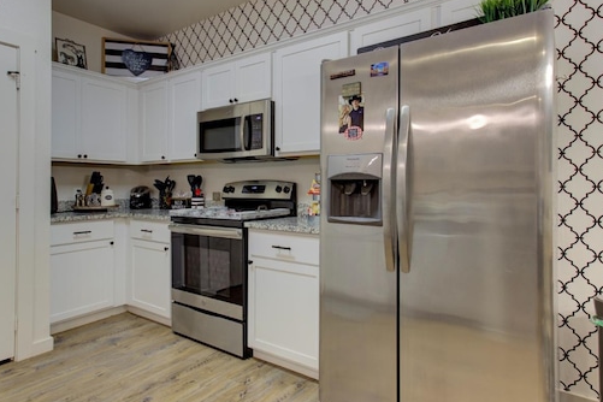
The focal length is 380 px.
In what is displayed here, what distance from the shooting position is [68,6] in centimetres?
315

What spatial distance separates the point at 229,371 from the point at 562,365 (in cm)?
182

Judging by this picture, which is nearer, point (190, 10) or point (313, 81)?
point (313, 81)

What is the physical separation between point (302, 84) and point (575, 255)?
6.01 feet

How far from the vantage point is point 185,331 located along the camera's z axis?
9.04ft

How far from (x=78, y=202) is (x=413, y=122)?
3.01 m

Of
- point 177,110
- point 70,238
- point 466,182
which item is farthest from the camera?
point 177,110

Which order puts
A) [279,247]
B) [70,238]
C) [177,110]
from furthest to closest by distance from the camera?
[177,110] > [70,238] > [279,247]

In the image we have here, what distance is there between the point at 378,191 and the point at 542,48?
774mm

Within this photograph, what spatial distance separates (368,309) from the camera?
1.72 metres

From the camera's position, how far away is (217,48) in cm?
349

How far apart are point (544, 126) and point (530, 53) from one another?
0.26 metres

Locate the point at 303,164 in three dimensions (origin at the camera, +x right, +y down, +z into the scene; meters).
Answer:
(0.01, -0.29, 2.91)

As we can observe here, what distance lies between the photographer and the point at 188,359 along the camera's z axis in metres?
2.46

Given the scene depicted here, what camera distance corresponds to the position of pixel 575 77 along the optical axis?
1993 millimetres

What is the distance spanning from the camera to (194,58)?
12.0 feet

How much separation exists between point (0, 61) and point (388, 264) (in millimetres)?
2589

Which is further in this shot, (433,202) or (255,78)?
(255,78)

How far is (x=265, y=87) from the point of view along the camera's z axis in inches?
107

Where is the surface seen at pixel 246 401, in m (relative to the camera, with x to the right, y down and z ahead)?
(-0.30, 1.06, 2.02)

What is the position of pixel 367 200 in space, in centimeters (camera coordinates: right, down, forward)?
(30, -1, 174)

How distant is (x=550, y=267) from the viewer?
4.49ft

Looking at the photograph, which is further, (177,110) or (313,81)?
(177,110)
